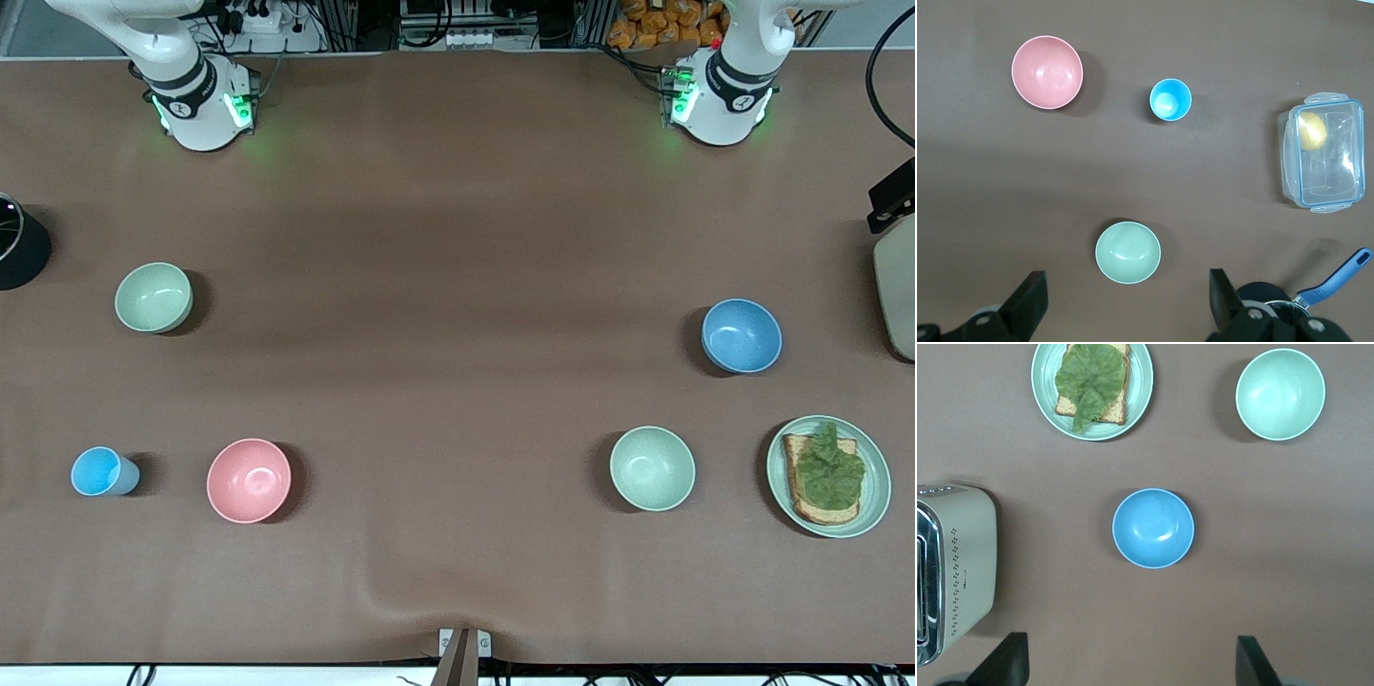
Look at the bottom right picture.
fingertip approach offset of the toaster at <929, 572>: 31.6 centimeters
